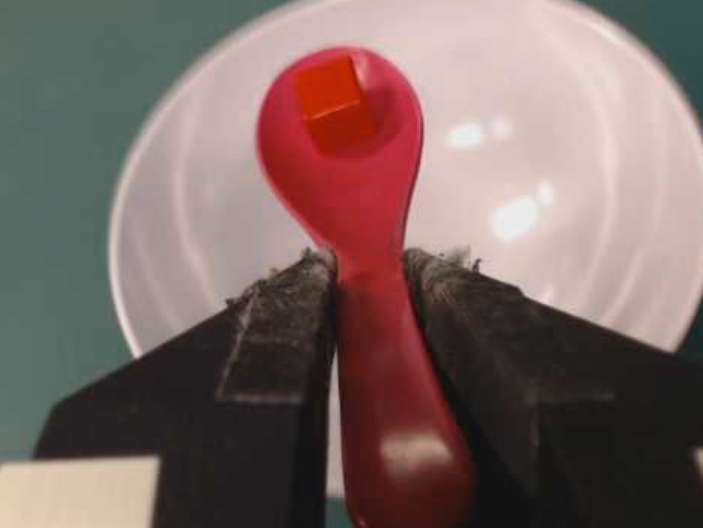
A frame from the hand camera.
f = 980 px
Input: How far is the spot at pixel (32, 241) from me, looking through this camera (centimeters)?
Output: 34.9
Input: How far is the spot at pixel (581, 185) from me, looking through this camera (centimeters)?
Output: 28.6
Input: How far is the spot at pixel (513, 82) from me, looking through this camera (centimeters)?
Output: 29.7
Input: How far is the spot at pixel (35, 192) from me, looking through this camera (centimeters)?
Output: 36.2
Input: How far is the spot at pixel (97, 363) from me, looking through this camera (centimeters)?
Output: 31.6
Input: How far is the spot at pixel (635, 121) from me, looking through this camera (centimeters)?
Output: 26.9
